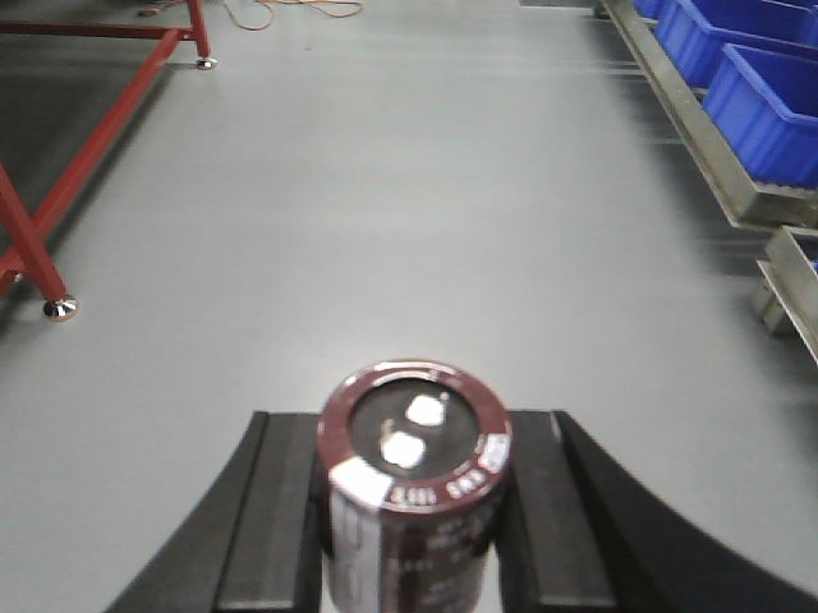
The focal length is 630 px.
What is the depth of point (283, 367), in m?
1.434
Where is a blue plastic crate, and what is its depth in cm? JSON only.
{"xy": [762, 96], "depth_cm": 174.8}
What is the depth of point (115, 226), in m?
1.822
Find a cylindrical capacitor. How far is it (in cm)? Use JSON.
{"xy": [413, 433], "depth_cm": 10.4}
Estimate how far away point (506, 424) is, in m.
0.106
